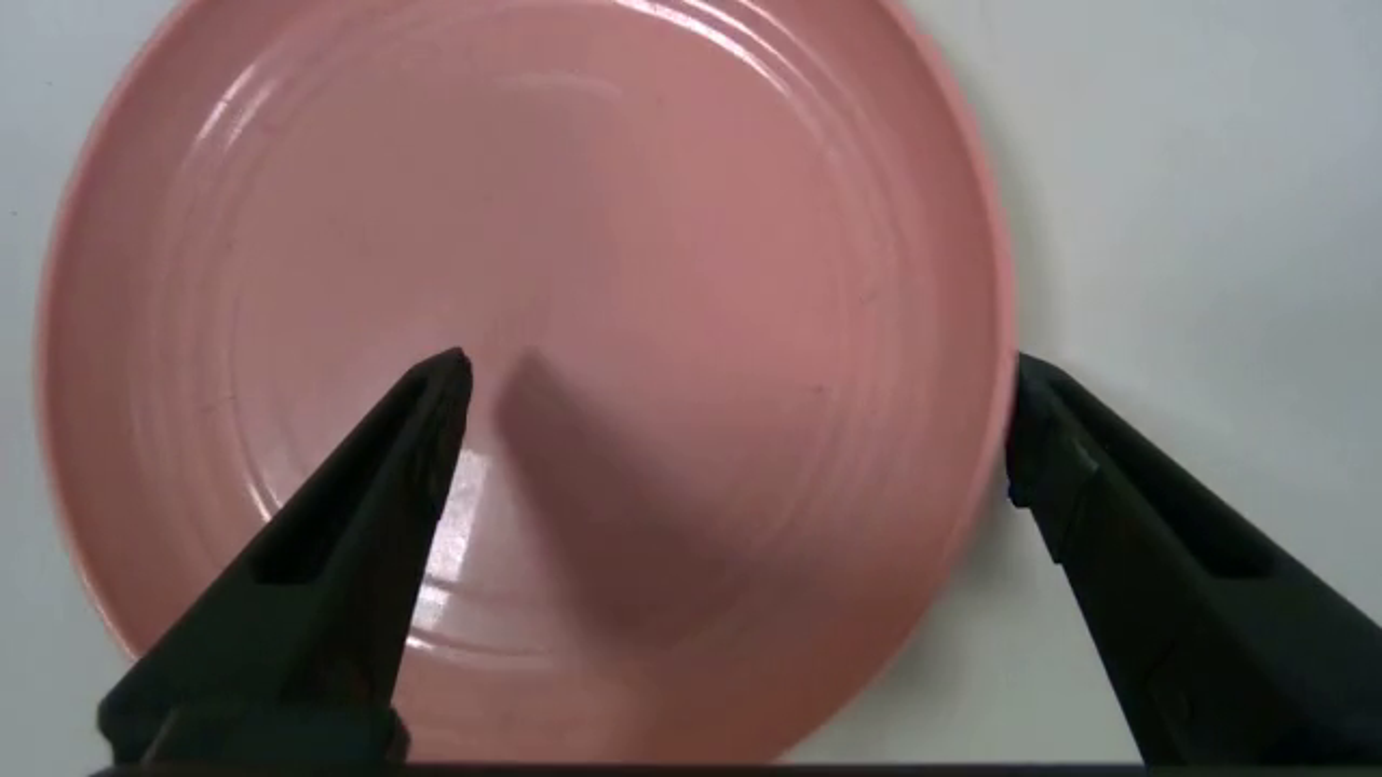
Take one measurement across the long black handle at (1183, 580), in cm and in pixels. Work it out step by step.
True size ≈ 2.5 cm
Edge pixels: (1108, 673), (1237, 514)
Size in pixels = √((1237 - 1108)² + (673 - 514)²) = 205 px
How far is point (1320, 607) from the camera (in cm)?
7.1
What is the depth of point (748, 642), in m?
0.126
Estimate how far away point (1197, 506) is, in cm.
8.5
